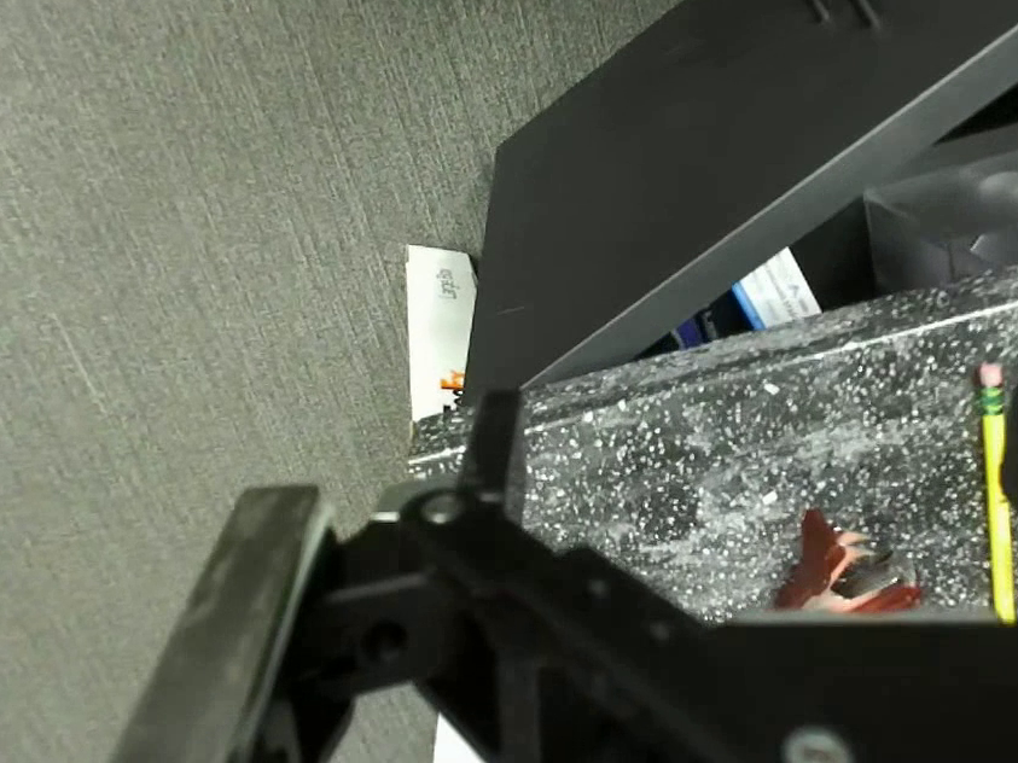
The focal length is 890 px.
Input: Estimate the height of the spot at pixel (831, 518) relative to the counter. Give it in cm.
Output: Its height is 0.0 cm.
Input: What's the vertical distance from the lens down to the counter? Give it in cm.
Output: It's 29.8 cm up.
